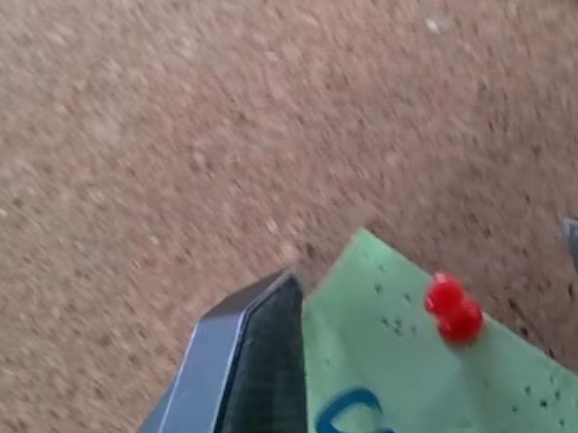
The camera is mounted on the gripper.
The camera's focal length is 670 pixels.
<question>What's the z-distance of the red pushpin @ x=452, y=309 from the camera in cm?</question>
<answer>11.2</answer>
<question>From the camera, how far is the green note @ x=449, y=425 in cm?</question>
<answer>11.2</answer>
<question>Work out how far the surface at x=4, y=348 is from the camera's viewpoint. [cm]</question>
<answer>13.6</answer>
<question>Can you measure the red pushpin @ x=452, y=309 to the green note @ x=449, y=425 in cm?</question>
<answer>2.0</answer>
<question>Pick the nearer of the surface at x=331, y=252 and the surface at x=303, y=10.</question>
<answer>surface at x=331, y=252</answer>
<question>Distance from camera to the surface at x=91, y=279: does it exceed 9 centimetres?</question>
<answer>yes</answer>
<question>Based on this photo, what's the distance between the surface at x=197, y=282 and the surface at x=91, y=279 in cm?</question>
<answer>2.3</answer>
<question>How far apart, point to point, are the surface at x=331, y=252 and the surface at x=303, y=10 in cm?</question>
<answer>6.3</answer>
